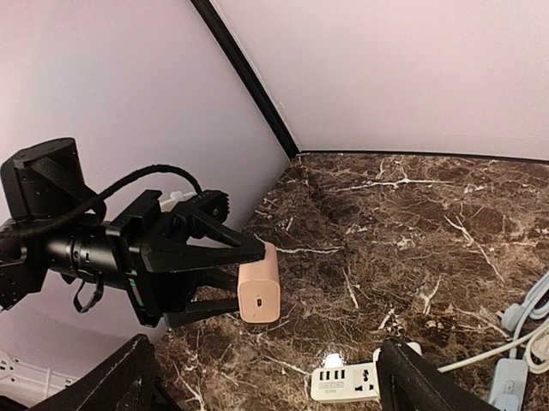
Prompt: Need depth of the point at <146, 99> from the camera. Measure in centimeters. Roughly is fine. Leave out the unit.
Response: 58

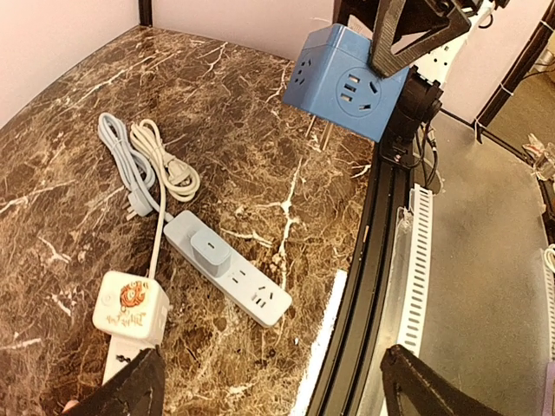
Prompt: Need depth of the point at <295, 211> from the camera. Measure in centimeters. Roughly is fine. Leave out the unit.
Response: 42

